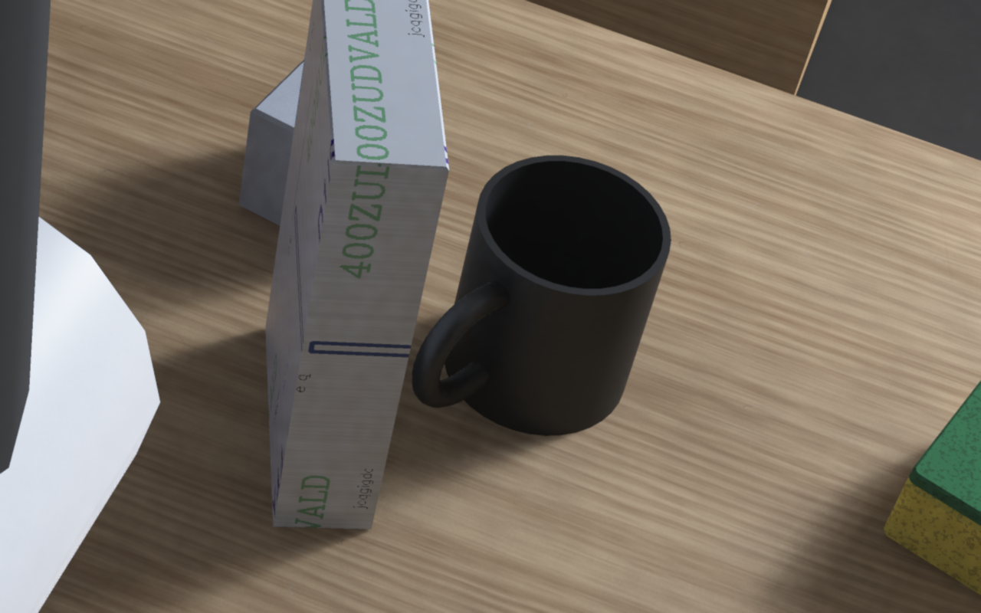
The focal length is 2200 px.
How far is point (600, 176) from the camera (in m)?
0.804
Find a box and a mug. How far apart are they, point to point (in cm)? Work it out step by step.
Box: at (351, 255), depth ≈ 66.5 cm
Mug: at (539, 326), depth ≈ 76.9 cm
Difference across the image ≈ 6.3 cm
Depth difference = 76.9 - 66.5 = 10.4 cm
Straight-line distance = √(difference across the image² + depth difference²) = √(6.3² + 10.4²) = 12.2 cm
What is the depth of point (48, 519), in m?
0.500
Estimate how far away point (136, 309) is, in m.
0.818
